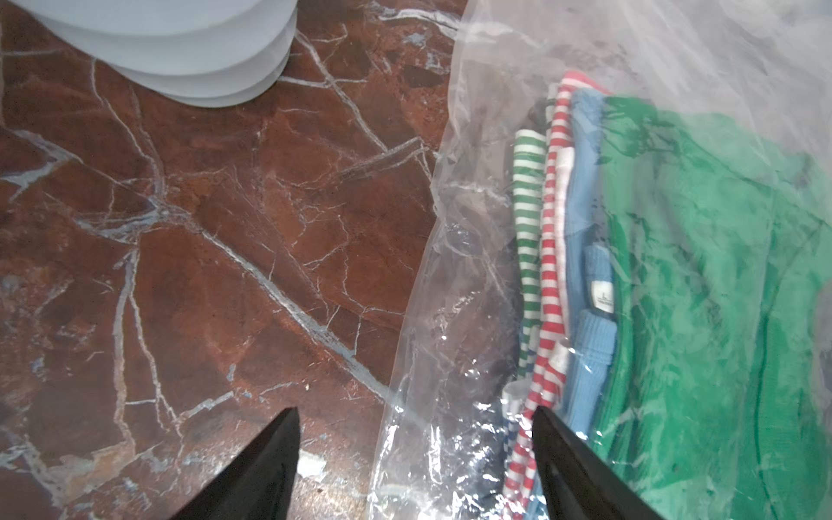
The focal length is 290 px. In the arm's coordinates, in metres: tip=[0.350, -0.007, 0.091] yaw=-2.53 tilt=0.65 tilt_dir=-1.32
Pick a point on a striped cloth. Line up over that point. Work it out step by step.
Striped cloth: at (524, 219)
Spot straight below the gripper: (379, 368)
Error right in the picture: about 0.088 m
Error up in the picture: about 0.085 m
Picture right, in the arm's axes = (cos(yaw), sin(yaw)) = (cos(-2.53), sin(-2.53)) = (-0.819, -0.574)
Picture up, in the arm's axes = (-sin(yaw), cos(yaw)) = (0.574, -0.819)
Move = error right * picture right + error up * picture up = 0.088 * (-0.819, -0.574) + 0.085 * (0.574, -0.819) = (-0.023, -0.120) m
Goal = tip + move = (0.350, -0.007) + (-0.023, -0.120) = (0.327, -0.127) m
Length of the move = sqrt((-0.023)^2 + (-0.120)^2) = 0.122 m
Lined up before moving (within 0.02 m)? 0.122 >= 0.02, so no
